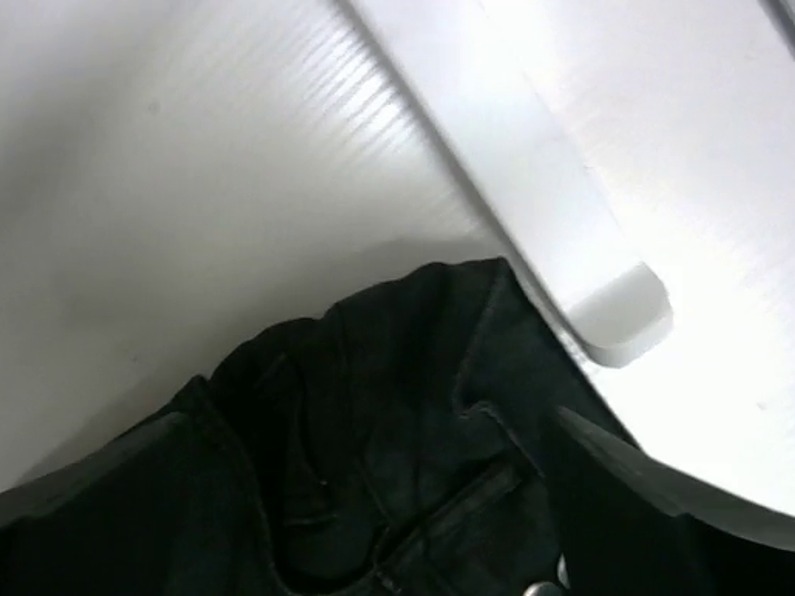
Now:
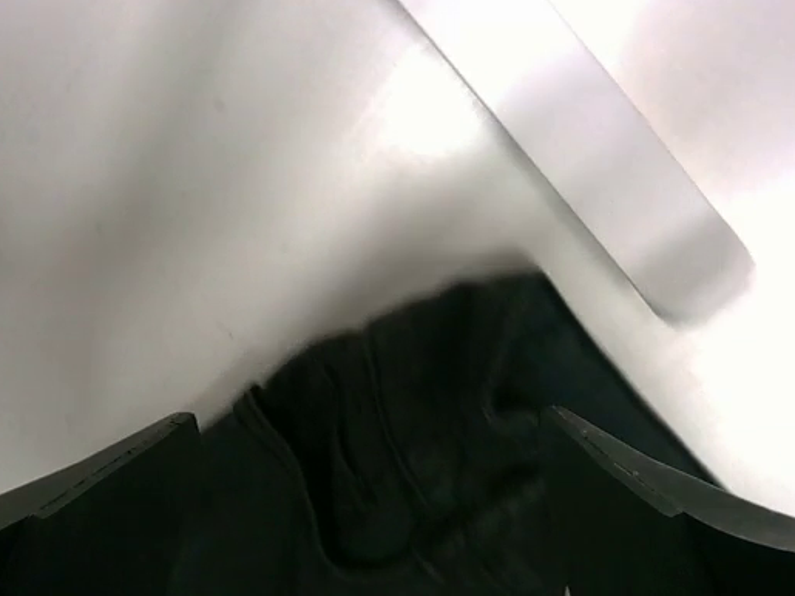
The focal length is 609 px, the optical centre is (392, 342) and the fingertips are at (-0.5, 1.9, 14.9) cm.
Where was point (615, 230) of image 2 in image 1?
[550, 263]
